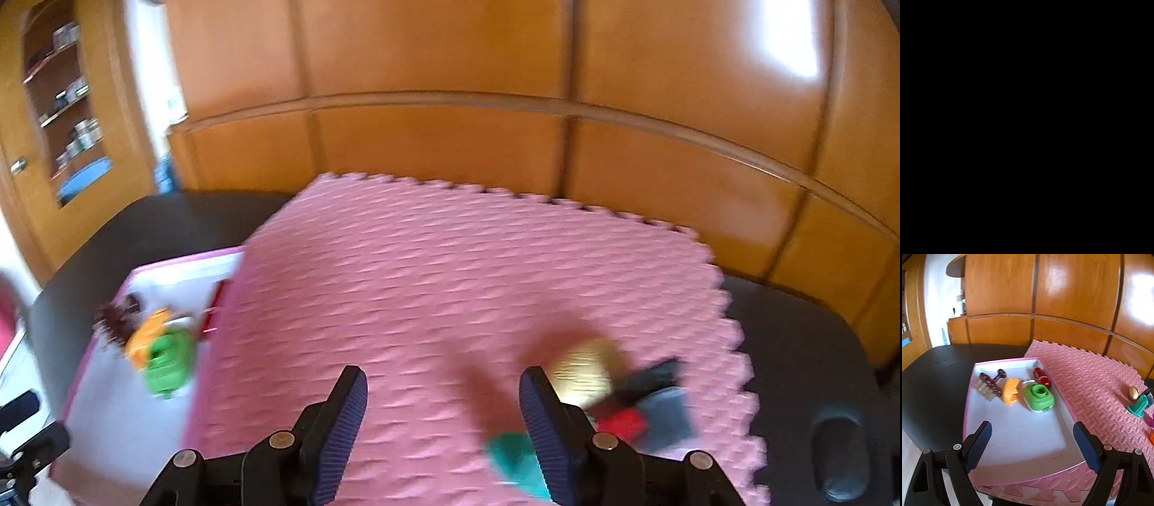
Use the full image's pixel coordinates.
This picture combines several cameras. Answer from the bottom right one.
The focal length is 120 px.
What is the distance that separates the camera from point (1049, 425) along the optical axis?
8.34 inches

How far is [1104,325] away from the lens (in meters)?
0.428

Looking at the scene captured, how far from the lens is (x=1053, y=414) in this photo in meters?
0.231

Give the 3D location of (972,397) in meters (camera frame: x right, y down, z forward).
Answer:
(-0.124, 0.036, 0.242)

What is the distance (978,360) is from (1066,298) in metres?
0.456

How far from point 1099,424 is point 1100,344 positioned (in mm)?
435

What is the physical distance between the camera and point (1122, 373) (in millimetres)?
401

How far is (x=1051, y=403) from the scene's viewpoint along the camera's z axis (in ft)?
0.731

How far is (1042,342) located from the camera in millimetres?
535

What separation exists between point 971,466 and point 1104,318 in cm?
62.0

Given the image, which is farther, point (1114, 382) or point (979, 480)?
point (1114, 382)

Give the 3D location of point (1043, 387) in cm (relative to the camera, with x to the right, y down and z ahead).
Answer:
(3.0, 1.6, 23.7)

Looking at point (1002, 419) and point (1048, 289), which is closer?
point (1002, 419)

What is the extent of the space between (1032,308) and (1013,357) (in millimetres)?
249

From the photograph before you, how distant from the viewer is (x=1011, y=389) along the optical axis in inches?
9.66

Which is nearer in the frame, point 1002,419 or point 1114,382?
point 1002,419

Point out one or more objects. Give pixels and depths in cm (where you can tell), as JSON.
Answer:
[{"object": "pink foam mat", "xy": [1091, 380], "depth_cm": 34.2}, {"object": "red cylinder", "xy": [1042, 378], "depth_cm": 28.5}, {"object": "white tray", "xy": [1017, 438], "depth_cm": 18.8}, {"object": "dark counter", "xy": [926, 380]}]

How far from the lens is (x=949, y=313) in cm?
63.3
